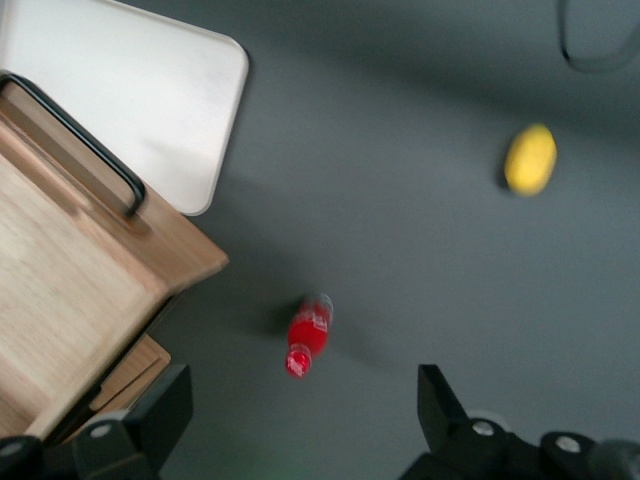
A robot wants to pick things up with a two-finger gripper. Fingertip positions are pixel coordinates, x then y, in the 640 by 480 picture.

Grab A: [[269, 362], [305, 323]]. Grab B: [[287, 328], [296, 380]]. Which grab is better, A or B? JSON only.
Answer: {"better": "B", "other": "slips"}

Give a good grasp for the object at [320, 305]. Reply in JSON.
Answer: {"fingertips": [[272, 350], [328, 355]]}

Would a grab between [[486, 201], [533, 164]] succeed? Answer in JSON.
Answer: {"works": false, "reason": "finger_hits_object"}

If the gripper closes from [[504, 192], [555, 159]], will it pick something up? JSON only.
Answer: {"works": true}

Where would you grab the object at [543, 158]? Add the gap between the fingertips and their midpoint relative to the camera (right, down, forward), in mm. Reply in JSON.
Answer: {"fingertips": [[502, 147], [553, 168]], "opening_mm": 79, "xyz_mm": [285, -116, 537]}

